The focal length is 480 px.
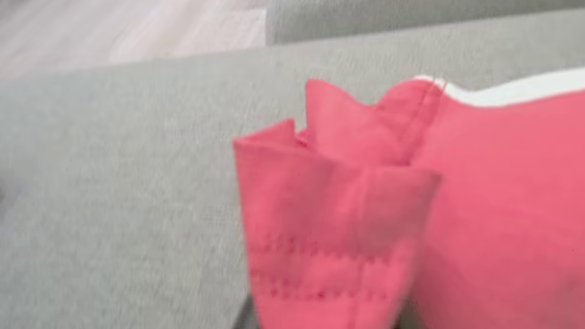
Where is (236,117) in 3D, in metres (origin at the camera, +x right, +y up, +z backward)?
(-0.030, 0.026, -0.260)

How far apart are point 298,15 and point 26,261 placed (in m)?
0.350

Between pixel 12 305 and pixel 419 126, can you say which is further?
pixel 12 305

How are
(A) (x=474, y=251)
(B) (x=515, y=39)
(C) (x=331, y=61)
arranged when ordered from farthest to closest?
(C) (x=331, y=61), (B) (x=515, y=39), (A) (x=474, y=251)

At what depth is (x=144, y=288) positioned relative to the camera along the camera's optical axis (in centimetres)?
19.1

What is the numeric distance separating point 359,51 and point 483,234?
161mm

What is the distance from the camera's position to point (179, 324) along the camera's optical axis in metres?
0.174

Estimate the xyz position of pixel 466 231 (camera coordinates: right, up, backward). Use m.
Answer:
(0.057, -0.022, -0.152)

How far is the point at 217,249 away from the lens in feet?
0.634

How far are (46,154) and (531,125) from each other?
265 millimetres

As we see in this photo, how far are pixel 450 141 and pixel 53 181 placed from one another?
0.689ft

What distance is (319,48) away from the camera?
29.9cm

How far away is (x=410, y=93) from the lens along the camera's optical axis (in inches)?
7.31

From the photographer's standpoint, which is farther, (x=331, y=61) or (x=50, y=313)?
(x=331, y=61)

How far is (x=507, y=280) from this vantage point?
0.140 metres

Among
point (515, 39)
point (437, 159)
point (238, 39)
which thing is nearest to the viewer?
point (437, 159)

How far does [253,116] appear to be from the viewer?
0.841 ft

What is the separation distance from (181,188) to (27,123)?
170 mm

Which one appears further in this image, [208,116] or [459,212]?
[208,116]

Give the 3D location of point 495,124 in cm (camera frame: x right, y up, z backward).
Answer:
(7.9, 1.5, -18.0)

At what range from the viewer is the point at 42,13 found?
1.687 metres

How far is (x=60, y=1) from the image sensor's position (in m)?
1.722
